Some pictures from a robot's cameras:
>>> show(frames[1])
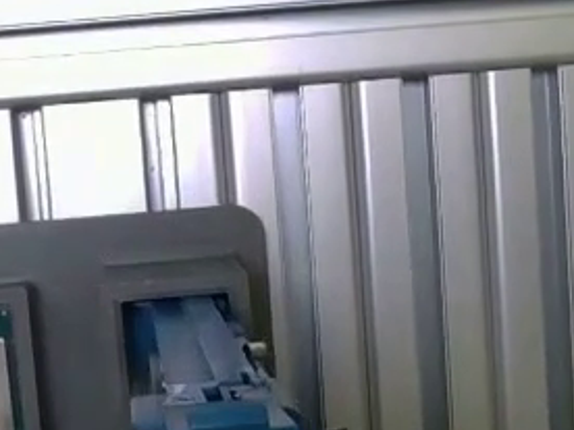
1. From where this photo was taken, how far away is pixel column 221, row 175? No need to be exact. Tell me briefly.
Close to 10 in.
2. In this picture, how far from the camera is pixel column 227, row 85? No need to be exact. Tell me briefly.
Maybe 10 in.
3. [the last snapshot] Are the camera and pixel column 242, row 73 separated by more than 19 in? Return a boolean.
false
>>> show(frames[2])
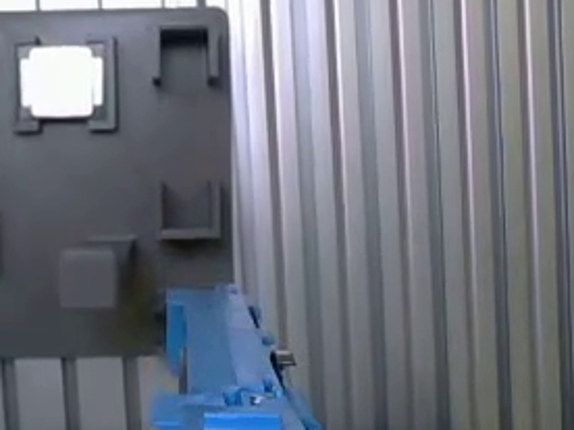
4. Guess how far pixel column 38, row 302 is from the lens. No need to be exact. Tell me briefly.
Approximately 20 in.
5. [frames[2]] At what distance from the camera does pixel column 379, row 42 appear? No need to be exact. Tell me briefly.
Close to 21 in.
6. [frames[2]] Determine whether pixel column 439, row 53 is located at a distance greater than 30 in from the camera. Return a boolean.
false
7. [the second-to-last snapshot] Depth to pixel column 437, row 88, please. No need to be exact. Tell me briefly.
The depth is 10 in.
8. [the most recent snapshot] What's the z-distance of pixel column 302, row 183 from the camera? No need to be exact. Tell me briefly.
It's 21 in away.
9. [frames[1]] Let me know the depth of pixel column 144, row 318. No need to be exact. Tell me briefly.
It's roughly 9 in from the lens.
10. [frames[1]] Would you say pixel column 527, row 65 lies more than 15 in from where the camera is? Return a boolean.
false
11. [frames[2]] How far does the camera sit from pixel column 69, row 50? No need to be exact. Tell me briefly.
The depth is 19 in.
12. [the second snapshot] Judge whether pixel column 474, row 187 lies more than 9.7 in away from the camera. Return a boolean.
true
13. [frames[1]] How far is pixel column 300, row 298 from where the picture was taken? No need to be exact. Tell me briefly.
Somewhere near 10 in.
